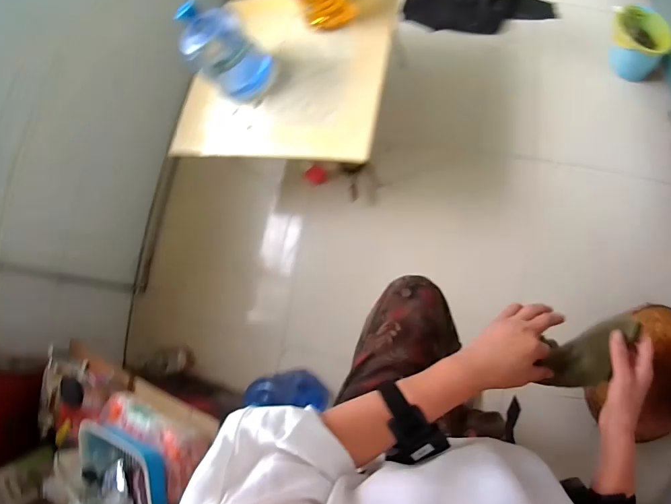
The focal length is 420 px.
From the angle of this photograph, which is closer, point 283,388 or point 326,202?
point 283,388

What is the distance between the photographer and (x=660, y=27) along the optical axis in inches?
38.53

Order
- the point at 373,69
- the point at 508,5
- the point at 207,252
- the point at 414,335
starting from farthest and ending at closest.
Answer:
the point at 207,252 → the point at 508,5 → the point at 373,69 → the point at 414,335

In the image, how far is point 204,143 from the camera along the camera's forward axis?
1.26 meters

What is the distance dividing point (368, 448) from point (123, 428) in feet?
2.48

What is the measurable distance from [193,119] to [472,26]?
116.1 cm

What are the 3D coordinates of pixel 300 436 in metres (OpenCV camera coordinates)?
(-0.032, 0.161, 0.339)

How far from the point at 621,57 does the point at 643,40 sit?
11.9 centimetres

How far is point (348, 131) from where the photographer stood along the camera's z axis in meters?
1.10

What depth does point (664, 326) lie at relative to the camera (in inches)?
38.22

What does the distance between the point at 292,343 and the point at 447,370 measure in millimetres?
1077

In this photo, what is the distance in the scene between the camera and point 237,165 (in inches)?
70.83

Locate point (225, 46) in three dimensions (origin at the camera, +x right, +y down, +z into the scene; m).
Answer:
(-0.321, -0.583, 1.055)

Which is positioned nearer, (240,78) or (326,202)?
(240,78)

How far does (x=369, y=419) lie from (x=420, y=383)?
0.207 feet

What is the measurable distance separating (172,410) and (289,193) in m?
0.90

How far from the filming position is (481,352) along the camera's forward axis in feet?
1.31

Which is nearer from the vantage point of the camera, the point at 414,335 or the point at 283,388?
the point at 414,335

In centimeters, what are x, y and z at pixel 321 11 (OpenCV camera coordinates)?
(-5.1, -75.0, 114.2)

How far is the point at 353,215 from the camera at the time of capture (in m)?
1.46

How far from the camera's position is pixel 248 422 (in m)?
0.35

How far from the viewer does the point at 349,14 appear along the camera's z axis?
115.5 cm

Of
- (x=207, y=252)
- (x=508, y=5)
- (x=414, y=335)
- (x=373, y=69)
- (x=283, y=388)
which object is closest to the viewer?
(x=414, y=335)
